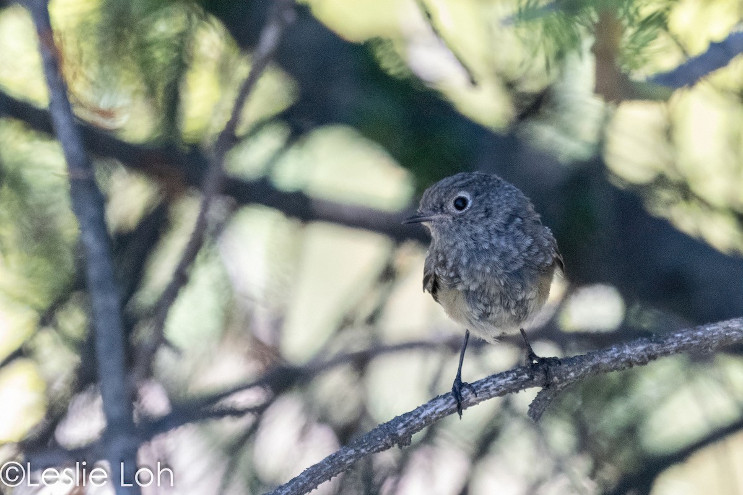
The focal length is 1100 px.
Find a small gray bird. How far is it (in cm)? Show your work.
Position in the image: (486, 257)
Endpoints: (460, 415), (467, 172)
Size in pixels = sqrt((467 - 460)^2 + (415 - 172)^2) = 243 px
Actual size: about 7.5 cm
Distance = focal length * actual size / size in pixels = 1100 * 7.5 / 243 = 34.0 cm
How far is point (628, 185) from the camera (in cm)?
35.2
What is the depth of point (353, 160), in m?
0.376
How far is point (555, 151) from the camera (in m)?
0.352
